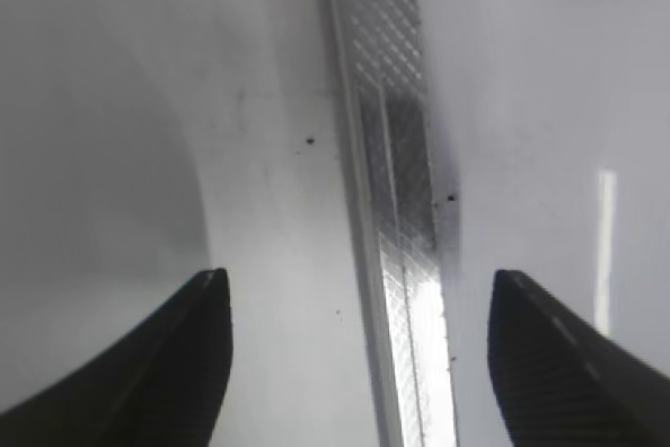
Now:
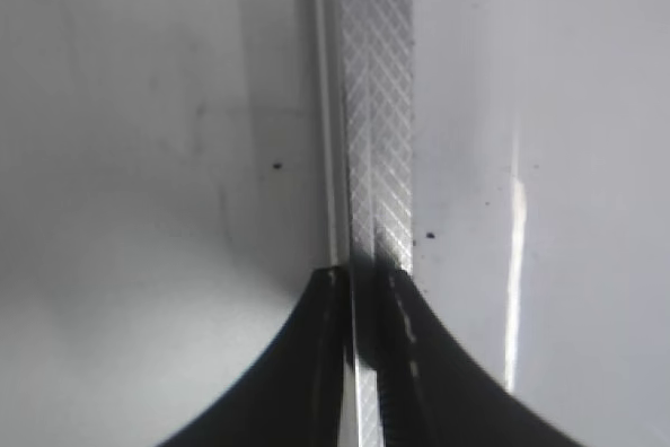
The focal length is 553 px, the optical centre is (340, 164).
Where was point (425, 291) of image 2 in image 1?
[452, 251]
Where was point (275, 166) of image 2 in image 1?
[308, 141]
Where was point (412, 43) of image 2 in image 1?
[418, 23]
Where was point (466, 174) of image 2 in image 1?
[483, 141]
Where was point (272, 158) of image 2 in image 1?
[305, 135]
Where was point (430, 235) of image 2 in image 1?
[450, 198]
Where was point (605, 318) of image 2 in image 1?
[635, 278]
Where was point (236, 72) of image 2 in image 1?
[269, 60]
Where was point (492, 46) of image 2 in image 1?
[500, 22]
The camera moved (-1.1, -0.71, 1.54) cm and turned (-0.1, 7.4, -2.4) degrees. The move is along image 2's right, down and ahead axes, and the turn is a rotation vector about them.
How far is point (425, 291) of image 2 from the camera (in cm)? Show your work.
Match in image 1: (452, 251)
Lens distortion: small
With the camera's turn undone = (452, 251) rotated by (0.1, -7.4, 2.4) degrees = (376, 252)
Parallax in x = 376 - 425 = -49 px
Pixels from centre = 376 - 340 = 36 px
Depth = (focal length * move right - pixels from centre * move ahead) / parallax = (553 * (-1.1) - 36 * 1.54) / (-49) = (-608.3 - 55.44) / (-49) = -663.74 / (-49) = 13.5 cm
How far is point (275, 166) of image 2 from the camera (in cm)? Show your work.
Match in image 1: (308, 141)
Lens distortion: small
With the camera's turn undone = (308, 141) rotated by (0.1, -7.4, 2.4) degrees = (236, 137)
Parallax in x = 236 - 275 = -39 px
Pixels from centre = 236 - 340 = -104 px
Depth = (focal length * move right - pixels from centre * move ahead) / parallax = (553 * (-1.1) - (-104) * 1.54) / (-39) = (-608.3 - (-160.16)) / (-39) = -448.14 / (-39) = 11.5 cm
